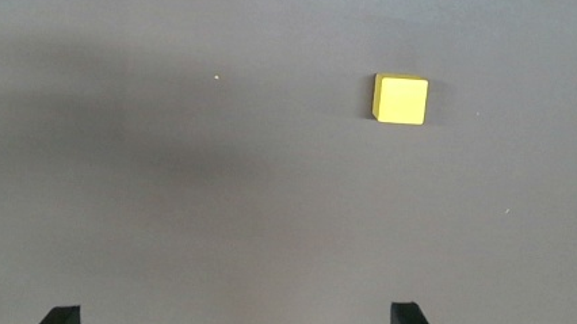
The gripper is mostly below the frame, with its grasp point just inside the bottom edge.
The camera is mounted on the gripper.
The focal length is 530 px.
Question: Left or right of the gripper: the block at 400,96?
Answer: Right.

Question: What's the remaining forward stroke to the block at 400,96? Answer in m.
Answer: ~0.416 m.

